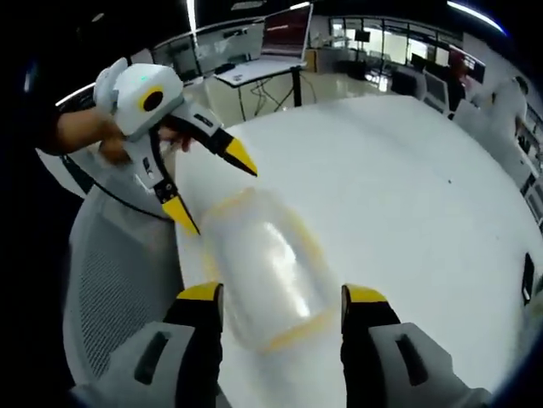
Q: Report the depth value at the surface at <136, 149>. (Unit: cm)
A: 14.8 cm
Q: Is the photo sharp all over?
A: No, parts of it look soft and blurry, including the clear object on the table.
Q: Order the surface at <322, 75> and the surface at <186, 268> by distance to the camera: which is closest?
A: the surface at <186, 268>
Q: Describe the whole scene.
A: A white table in an office-like room holds a clear object with yellowish edges, with gripper fingers tipped in yellow around it. On the left, a hand holds another white and black gripper with yellow tips. Behind the table are a laptop on a stand, other desks, people and windows.
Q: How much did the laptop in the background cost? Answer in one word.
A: Unknown
